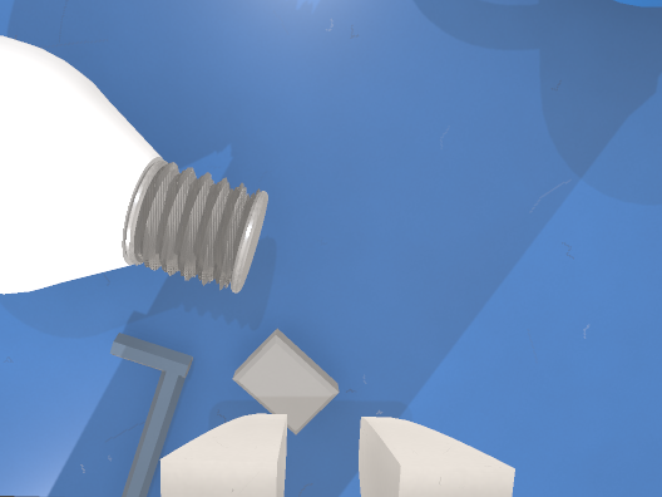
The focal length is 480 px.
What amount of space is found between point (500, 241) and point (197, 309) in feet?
0.307

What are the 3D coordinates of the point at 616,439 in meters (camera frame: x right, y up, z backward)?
(0.092, -0.062, -0.155)

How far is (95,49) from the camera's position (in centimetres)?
13.2

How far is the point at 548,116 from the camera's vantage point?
141 millimetres

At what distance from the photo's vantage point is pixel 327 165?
13.9cm

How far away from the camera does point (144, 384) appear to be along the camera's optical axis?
14.5 cm

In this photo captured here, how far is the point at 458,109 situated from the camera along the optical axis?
13.9 centimetres

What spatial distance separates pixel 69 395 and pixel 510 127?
155mm

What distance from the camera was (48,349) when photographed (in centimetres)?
14.2

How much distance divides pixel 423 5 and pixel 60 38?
100 mm

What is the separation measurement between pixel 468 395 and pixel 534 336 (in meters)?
0.028

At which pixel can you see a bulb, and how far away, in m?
(53,180), 0.089 m

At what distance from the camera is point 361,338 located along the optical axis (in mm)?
146

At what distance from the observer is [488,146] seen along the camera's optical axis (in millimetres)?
141

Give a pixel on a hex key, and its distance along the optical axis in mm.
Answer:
[158, 409], 139 mm

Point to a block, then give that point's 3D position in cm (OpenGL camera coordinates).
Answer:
(286, 380), at (-1.3, -3.8, -13.7)

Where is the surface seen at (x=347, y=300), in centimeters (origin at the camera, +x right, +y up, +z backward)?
(0.5, -1.6, -14.4)
